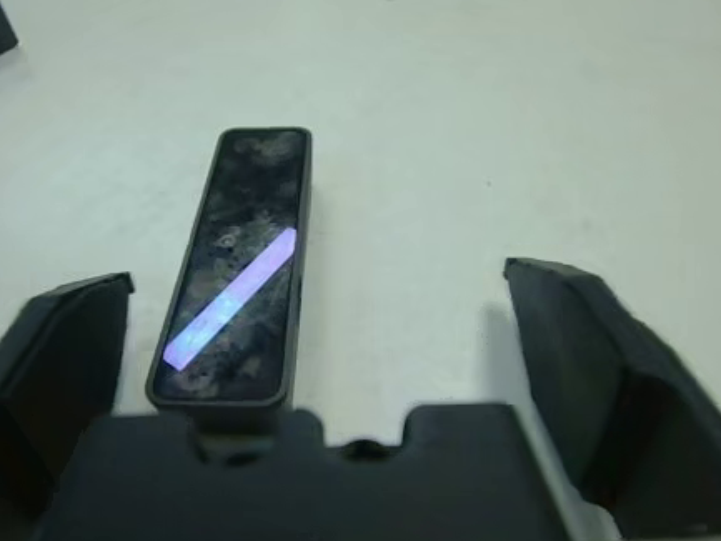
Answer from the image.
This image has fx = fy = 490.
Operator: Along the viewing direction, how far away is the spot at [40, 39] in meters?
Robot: 0.225
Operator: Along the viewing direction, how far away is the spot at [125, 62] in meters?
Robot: 0.211
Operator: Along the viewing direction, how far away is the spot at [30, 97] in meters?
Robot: 0.197
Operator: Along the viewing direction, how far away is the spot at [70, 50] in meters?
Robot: 0.218
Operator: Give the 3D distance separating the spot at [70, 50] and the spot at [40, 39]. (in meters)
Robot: 0.023
